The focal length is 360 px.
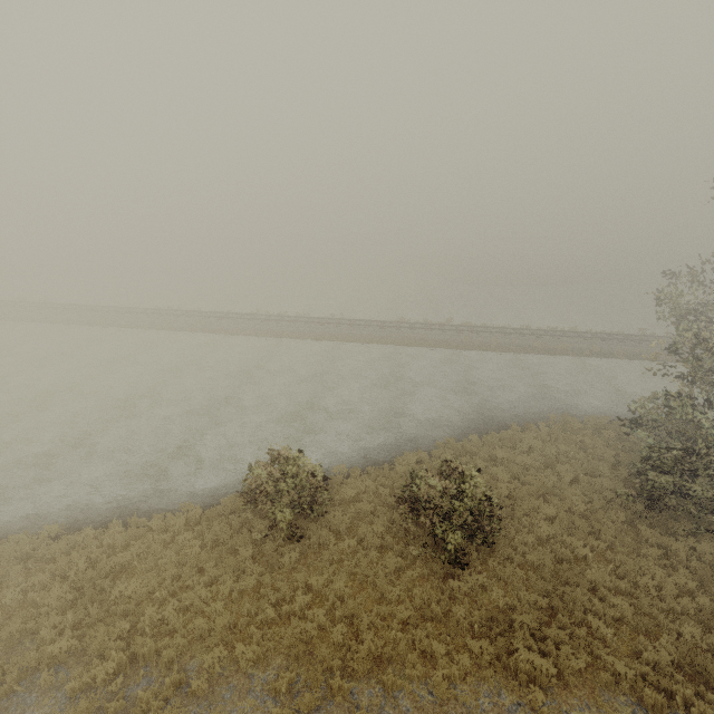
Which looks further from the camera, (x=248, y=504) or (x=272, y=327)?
(x=272, y=327)

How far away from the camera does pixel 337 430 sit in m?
18.9

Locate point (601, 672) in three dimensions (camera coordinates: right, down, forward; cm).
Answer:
(594, 765, 866)

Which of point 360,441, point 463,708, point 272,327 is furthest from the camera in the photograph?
point 272,327

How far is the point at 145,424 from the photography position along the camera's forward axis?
18953mm

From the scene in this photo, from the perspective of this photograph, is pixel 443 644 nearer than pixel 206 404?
Yes

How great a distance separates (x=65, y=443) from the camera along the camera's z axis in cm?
1727

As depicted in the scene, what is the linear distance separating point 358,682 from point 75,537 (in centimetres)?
1008

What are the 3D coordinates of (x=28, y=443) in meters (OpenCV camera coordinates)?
(-15.83, 4.17, 17.20)

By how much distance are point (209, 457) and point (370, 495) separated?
306 inches

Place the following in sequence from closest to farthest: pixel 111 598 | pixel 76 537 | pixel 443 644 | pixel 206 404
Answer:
pixel 443 644 < pixel 111 598 < pixel 76 537 < pixel 206 404

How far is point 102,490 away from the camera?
14.3 m

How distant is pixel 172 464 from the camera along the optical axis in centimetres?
1598

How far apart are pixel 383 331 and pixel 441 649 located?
84.0 ft

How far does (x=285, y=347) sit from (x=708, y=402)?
2594cm

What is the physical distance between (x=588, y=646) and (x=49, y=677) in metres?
13.1

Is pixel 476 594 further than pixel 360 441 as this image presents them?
No

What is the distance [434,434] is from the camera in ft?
61.0

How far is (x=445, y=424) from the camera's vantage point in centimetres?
1955

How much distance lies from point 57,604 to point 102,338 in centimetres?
2795
